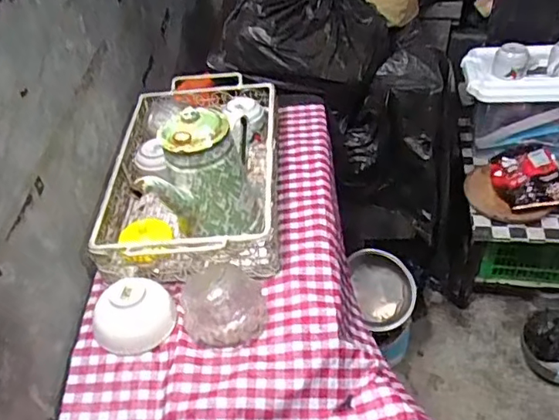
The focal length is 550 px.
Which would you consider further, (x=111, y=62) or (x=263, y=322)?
(x=111, y=62)

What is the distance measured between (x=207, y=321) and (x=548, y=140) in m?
1.073

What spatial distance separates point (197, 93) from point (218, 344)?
494 millimetres

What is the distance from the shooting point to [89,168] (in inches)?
32.04

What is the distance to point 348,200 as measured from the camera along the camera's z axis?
1.275 metres

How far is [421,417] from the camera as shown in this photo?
25.21 inches

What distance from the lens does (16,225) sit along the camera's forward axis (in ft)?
2.035

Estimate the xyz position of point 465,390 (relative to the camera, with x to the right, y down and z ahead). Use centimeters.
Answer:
(46.5, 45.1, 138.6)

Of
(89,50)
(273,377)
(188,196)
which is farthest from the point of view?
(89,50)

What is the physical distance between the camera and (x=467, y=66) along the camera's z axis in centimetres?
140.0

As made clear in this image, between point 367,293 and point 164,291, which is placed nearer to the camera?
point 164,291

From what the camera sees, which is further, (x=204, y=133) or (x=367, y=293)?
(x=367, y=293)

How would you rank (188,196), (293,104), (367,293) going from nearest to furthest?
(188,196)
(293,104)
(367,293)

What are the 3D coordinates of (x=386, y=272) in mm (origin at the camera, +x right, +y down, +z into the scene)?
(269, 156, 1393)

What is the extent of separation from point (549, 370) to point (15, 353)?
47.48 inches

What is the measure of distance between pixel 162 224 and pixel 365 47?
1.870 feet

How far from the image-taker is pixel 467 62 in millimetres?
1406

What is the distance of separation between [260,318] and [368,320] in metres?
0.733

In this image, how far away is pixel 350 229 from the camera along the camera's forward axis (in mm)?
1360

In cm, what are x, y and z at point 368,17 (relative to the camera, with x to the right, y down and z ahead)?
(18.6, -40.3, 115.8)

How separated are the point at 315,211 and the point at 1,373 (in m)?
0.470

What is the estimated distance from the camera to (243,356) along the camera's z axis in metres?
0.690

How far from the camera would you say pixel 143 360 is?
0.706m
